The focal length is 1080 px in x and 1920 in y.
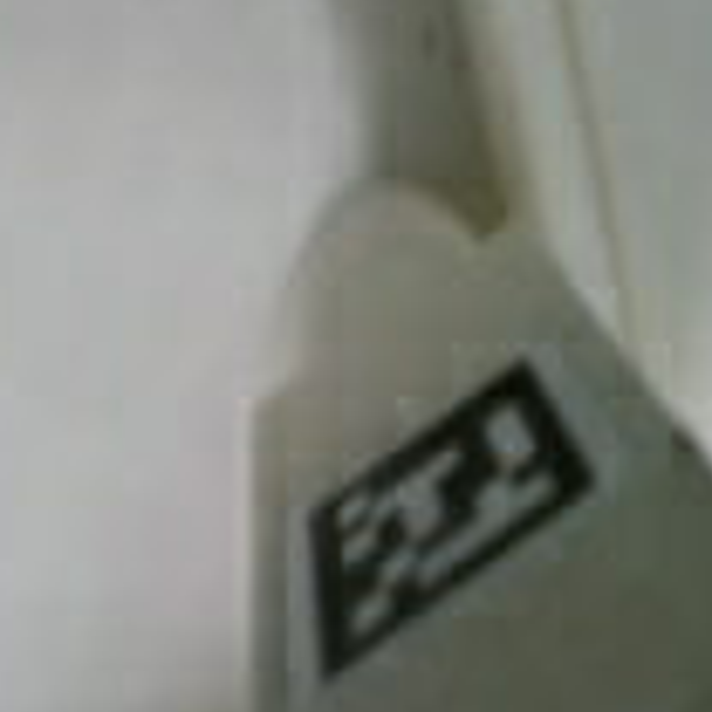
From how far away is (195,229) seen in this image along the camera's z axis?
139mm

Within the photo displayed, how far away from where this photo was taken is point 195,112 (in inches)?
5.40

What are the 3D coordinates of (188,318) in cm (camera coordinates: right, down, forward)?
(-2.1, -0.3, 14.0)

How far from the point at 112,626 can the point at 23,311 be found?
0.03m

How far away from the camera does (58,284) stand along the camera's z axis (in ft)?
0.45

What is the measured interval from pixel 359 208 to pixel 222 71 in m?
0.02

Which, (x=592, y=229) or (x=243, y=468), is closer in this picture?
(x=592, y=229)

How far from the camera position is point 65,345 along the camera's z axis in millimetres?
139

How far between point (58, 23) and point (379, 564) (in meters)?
0.06

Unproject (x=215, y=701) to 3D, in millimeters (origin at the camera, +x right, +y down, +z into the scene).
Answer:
(-18, 26, 147)

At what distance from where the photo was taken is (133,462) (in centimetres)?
14.2

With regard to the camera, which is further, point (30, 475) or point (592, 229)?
point (30, 475)

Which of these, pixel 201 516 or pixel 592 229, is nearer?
pixel 592 229

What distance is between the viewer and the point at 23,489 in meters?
0.14

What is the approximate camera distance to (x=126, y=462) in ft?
0.46

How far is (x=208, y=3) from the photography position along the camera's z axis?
0.14 meters
